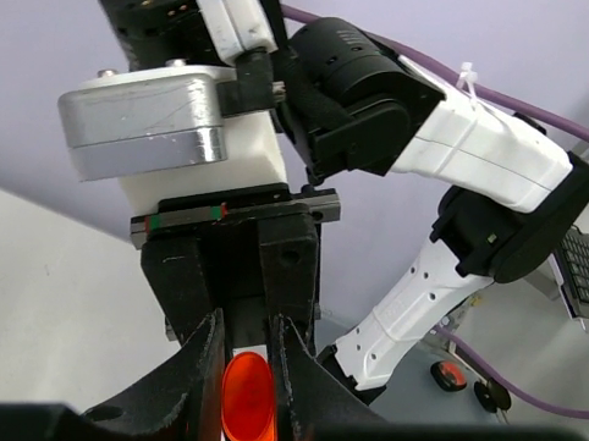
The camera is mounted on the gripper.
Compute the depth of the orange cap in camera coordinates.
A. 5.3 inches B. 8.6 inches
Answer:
A
